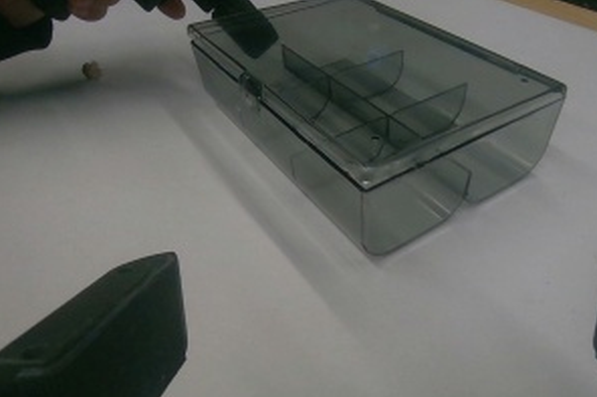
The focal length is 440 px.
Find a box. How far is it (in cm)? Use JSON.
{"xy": [353, 119], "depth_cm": 26.2}
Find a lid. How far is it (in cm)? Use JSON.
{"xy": [388, 93], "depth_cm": 29.5}
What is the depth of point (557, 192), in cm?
22.9
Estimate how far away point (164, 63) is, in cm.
34.9
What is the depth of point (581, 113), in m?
0.283
